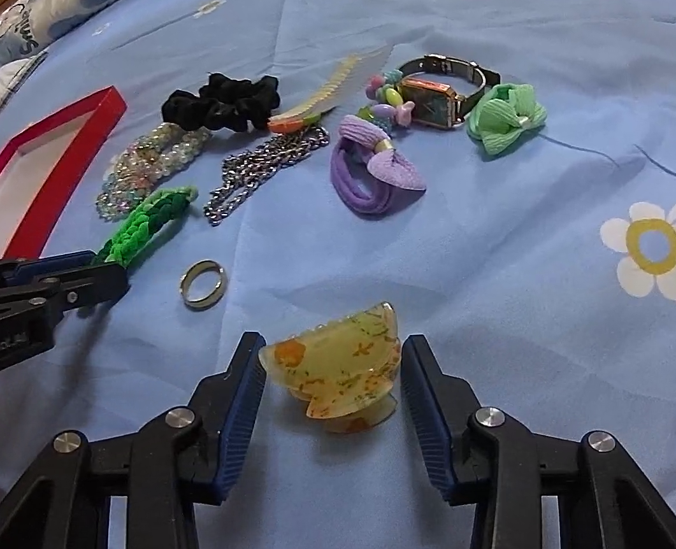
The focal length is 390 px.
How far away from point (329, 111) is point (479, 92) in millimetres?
89

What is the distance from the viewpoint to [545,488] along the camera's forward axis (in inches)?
2.56

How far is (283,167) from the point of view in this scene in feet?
0.673

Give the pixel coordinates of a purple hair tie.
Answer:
(374, 170)

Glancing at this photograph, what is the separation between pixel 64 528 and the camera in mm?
43

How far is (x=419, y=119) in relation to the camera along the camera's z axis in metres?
0.194

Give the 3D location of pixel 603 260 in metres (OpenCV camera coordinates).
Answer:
(0.100, -0.003, 0.125)

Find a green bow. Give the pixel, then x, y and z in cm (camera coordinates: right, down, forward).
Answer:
(506, 121), at (7.9, -6.9, 16.0)

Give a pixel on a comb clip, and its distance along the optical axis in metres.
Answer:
[316, 98], 0.220 metres

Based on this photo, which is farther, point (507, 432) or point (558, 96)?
point (558, 96)

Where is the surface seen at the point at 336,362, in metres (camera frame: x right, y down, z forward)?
(0.000, 0.024, 0.107)

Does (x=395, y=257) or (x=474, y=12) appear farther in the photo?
(x=474, y=12)

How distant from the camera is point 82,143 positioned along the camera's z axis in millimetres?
269

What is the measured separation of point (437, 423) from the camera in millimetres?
80

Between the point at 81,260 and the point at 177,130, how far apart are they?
0.112m

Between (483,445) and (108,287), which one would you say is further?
(108,287)

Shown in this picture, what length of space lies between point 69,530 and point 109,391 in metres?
0.127

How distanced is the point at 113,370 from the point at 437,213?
164 mm

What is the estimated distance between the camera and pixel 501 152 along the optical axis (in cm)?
16.8

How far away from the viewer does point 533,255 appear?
13.6 centimetres

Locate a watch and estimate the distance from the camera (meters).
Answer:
(441, 95), 0.178 meters
